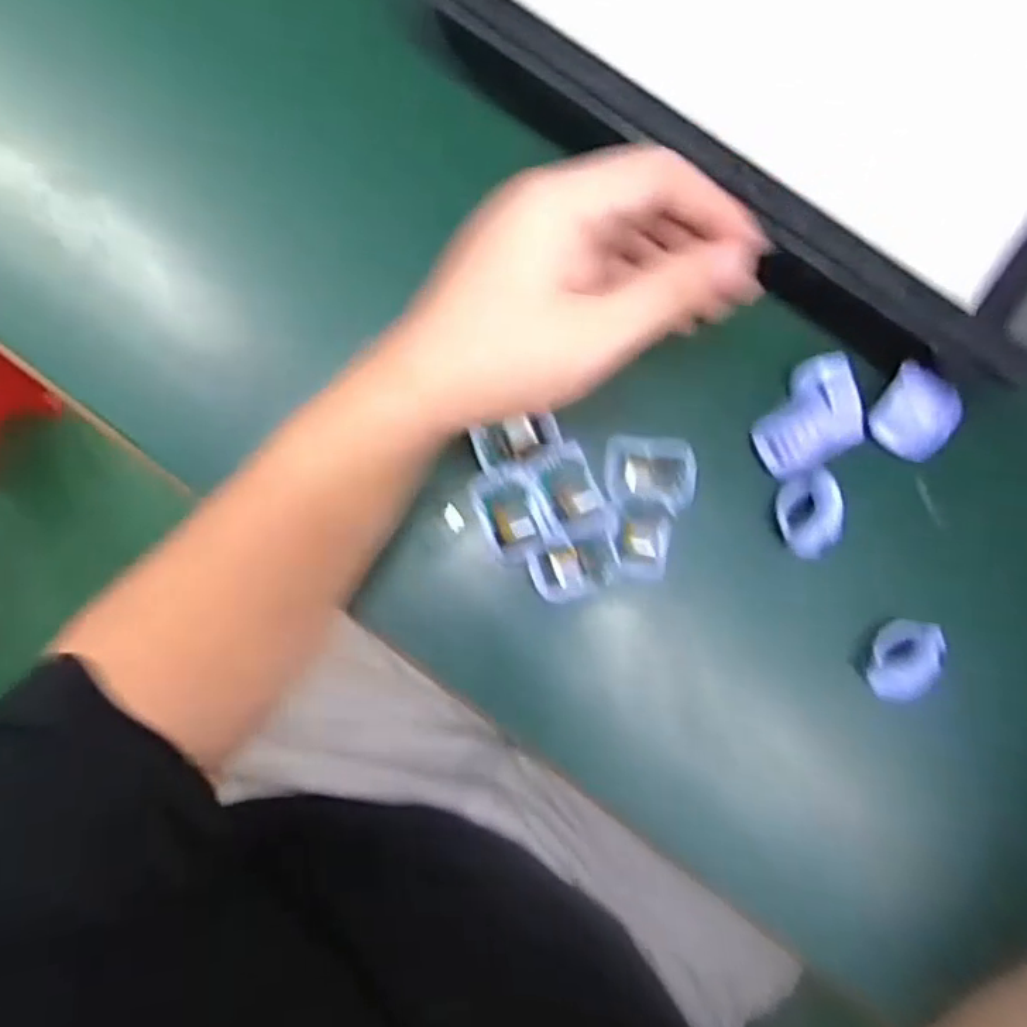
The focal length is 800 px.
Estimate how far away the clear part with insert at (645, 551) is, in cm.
40.3
